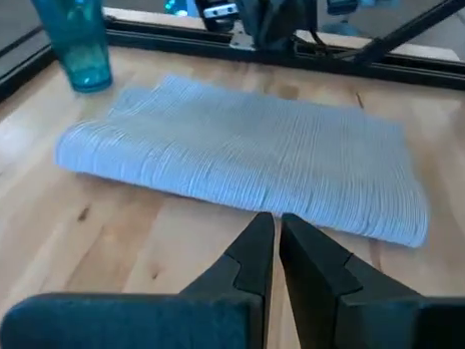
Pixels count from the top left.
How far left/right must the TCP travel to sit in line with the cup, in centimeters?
24 left
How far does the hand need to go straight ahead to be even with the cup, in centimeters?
36
